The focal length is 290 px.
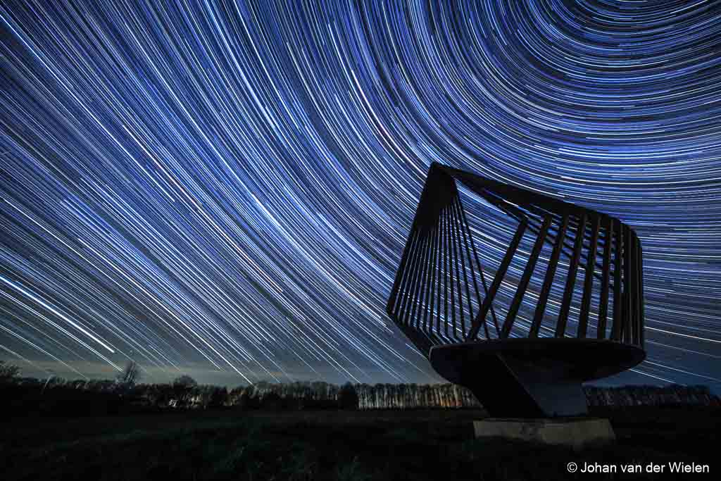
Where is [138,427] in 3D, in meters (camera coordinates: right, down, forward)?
(-11.00, 9.24, 14.40)

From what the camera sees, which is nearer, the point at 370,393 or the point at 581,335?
the point at 581,335

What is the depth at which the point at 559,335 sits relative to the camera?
23.6 feet

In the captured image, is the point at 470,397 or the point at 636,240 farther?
the point at 470,397

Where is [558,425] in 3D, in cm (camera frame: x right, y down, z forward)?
(481, 451, 708)

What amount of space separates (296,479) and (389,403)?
66.1 m

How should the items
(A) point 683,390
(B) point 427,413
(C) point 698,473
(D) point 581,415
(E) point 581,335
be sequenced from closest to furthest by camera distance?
(C) point 698,473
(E) point 581,335
(D) point 581,415
(B) point 427,413
(A) point 683,390

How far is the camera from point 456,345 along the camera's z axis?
798cm

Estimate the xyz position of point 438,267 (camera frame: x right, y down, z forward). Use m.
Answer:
(3.55, 1.22, 13.27)

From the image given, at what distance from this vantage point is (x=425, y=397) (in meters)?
62.7

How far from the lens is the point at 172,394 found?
48.3 meters

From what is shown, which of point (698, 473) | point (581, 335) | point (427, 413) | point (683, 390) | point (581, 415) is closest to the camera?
point (698, 473)

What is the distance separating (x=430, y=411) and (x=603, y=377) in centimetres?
3536

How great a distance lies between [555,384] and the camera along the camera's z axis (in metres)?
8.53

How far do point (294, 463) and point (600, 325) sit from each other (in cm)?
798

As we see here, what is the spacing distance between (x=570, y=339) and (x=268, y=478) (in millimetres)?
7206

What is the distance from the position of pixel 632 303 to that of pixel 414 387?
2710 inches

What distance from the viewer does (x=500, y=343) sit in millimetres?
7453

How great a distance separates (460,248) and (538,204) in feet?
10.2

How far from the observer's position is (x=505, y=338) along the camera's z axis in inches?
294

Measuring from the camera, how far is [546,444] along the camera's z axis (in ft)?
23.0

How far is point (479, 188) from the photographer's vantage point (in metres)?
12.3
